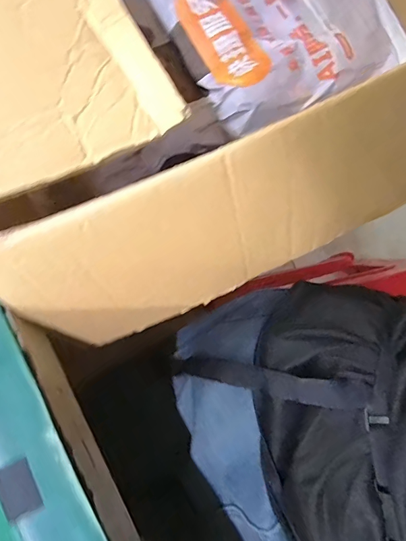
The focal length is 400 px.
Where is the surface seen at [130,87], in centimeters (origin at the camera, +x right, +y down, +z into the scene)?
(-5.5, -13.9, 29.0)

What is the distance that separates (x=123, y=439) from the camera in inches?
20.32

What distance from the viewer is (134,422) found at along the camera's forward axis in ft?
1.698

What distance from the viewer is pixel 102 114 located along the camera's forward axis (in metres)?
0.283

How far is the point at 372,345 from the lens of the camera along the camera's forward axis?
0.381 meters

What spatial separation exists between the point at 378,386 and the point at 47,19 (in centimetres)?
40.6

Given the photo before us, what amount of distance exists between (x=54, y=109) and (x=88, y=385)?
0.350m

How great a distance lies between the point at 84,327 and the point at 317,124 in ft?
0.818

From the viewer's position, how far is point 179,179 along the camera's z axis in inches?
9.84

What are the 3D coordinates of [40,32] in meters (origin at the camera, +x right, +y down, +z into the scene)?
(-0.124, -0.182, 0.287)

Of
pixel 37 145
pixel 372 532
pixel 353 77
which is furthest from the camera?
pixel 353 77

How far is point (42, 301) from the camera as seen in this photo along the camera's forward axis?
0.301 meters

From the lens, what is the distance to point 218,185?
264 mm

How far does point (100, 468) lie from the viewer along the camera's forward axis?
319 millimetres

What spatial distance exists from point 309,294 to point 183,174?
9.82 inches

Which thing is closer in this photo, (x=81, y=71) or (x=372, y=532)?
(x=81, y=71)

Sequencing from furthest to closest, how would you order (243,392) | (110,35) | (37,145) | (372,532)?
(243,392), (372,532), (110,35), (37,145)

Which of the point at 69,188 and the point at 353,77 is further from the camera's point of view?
the point at 353,77

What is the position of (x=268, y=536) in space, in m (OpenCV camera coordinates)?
(0.063, 0.257, 0.423)

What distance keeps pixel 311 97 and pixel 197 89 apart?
145 millimetres

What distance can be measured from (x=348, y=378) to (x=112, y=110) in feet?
0.997

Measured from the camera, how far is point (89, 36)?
30.0 centimetres

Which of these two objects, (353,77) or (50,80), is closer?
(50,80)
